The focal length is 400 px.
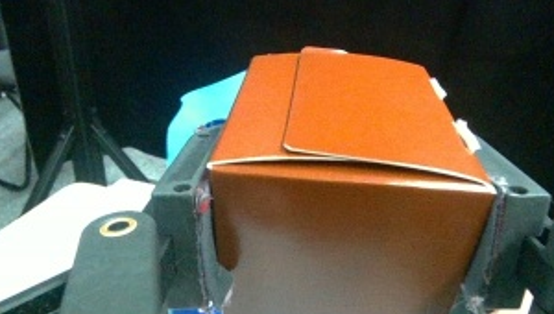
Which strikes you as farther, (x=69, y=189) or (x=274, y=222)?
(x=69, y=189)

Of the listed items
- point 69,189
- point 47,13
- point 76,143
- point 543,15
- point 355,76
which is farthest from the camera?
point 76,143

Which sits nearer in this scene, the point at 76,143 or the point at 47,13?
the point at 47,13

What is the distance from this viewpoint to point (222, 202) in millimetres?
79

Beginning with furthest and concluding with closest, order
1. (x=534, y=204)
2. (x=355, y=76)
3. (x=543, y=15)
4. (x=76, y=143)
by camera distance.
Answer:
(x=76, y=143) → (x=543, y=15) → (x=355, y=76) → (x=534, y=204)

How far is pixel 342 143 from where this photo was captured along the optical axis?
0.264 feet

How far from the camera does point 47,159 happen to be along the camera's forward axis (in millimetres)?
1454

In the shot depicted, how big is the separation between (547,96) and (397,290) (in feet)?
3.765

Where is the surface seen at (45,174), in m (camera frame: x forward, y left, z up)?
(1.403, 0.791, -0.059)

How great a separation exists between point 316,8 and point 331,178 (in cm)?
111.2

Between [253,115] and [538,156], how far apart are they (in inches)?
47.54

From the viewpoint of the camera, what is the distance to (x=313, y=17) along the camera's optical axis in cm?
111.3

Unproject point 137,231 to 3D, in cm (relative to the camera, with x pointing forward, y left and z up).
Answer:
(7.0, 2.4, -1.3)

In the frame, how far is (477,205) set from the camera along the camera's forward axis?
0.245 ft

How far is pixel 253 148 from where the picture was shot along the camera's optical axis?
8.0 centimetres

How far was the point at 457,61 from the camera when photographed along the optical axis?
1.033 m

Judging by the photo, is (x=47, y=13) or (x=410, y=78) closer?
(x=410, y=78)

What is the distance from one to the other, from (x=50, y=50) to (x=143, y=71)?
28.9 cm

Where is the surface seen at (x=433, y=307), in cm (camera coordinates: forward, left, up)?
(8.8, -3.5, -3.3)

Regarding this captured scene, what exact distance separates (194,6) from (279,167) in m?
1.257

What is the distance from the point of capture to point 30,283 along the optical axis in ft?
1.401

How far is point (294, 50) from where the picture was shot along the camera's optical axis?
1.170 m

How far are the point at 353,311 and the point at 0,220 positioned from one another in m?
1.677
